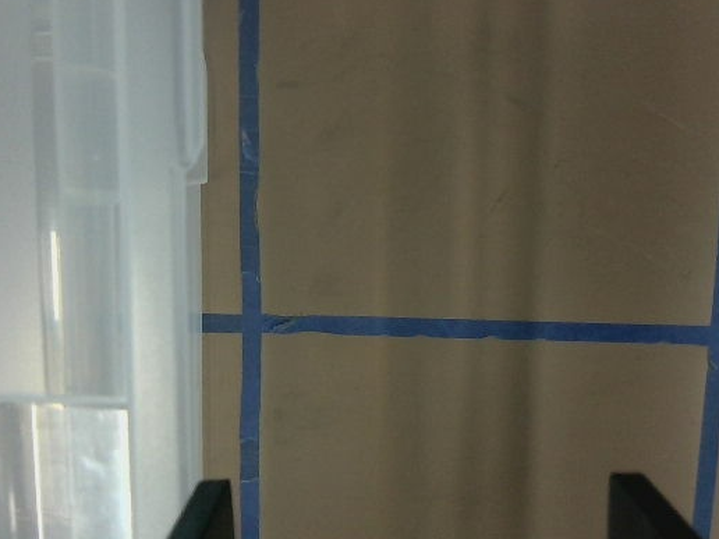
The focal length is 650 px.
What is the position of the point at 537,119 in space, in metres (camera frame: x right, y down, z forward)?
(0.086, -0.073, 0.313)

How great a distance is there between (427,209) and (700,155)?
0.445 feet

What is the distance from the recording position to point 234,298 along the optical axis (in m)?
0.330

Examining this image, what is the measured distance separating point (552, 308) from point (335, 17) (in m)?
0.179

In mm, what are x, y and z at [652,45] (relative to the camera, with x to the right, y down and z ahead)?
(140, -108, 307)

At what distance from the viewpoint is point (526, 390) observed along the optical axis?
0.332 m

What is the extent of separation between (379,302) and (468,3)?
0.151 meters

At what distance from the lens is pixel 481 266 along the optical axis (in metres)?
0.324

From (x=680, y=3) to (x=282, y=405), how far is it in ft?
0.911

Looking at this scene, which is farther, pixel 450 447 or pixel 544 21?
pixel 450 447

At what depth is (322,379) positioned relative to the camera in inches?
13.15

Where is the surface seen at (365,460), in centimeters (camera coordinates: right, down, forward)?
(0.3, 10.0, 33.9)

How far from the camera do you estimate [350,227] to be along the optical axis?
12.72 inches

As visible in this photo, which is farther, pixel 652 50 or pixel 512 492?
pixel 512 492

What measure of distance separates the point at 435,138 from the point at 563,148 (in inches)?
2.47

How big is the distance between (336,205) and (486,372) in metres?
0.114

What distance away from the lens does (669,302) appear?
323mm

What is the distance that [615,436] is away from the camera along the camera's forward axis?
13.13 inches

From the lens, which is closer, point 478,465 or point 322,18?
point 322,18

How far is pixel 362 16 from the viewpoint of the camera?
12.16 inches

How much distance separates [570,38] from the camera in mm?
308
